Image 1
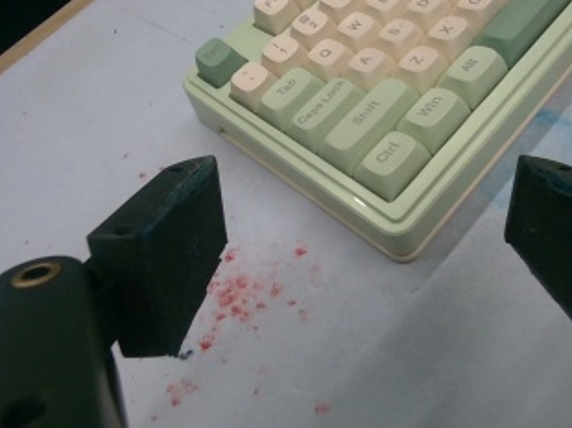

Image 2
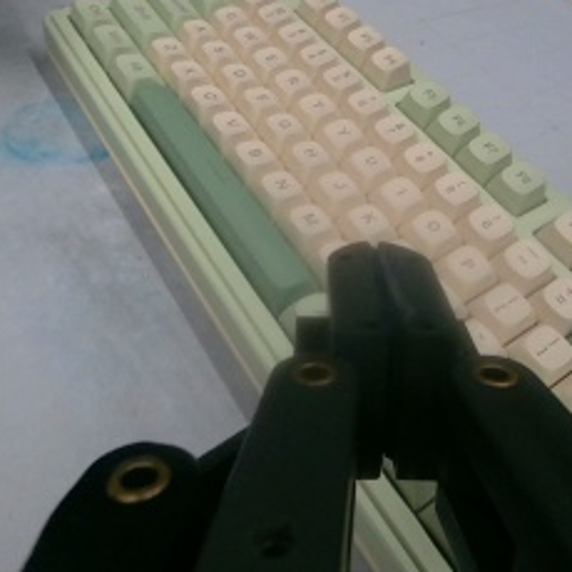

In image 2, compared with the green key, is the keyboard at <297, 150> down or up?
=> Up.
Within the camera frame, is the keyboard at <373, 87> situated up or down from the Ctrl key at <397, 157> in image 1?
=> Up.
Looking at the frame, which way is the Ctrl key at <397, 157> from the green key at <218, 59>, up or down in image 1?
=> Down.
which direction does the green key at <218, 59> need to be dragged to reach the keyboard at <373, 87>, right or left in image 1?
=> Right.
